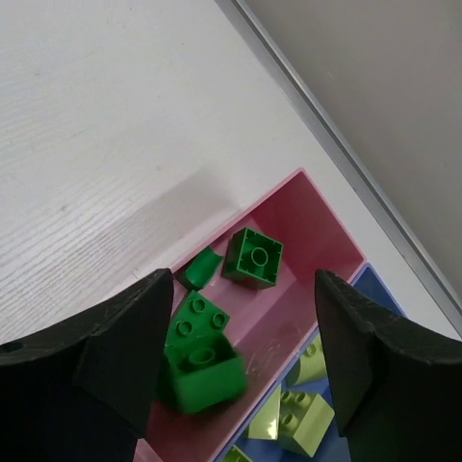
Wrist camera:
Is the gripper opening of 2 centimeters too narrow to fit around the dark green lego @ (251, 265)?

yes

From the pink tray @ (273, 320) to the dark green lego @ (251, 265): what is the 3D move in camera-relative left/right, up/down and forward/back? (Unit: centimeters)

left by 1.5, up by 3.6, forward by 0.0

